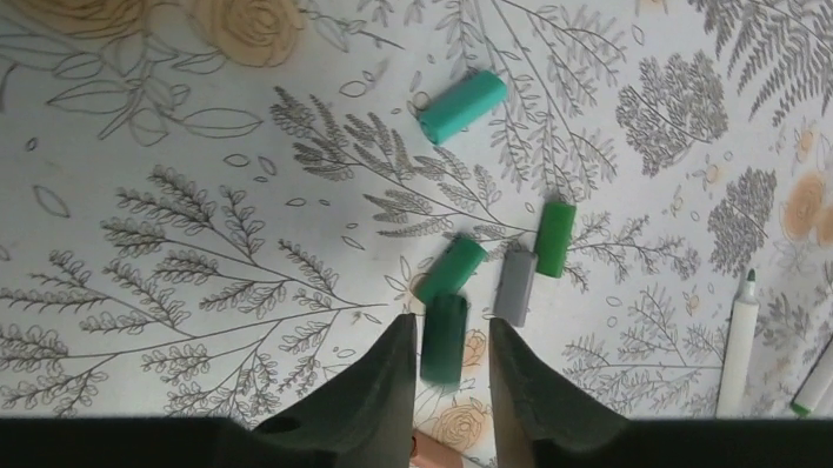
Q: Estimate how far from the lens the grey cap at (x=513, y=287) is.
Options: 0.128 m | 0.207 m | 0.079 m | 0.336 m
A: 0.207 m
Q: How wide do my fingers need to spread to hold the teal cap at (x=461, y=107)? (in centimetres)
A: 1.4 cm
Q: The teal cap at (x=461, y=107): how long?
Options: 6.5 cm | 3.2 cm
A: 3.2 cm
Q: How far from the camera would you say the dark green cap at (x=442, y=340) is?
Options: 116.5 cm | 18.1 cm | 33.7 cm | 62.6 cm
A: 18.1 cm
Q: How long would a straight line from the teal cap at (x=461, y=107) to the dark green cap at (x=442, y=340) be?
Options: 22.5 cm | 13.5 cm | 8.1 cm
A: 8.1 cm
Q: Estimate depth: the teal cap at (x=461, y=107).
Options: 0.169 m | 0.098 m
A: 0.169 m
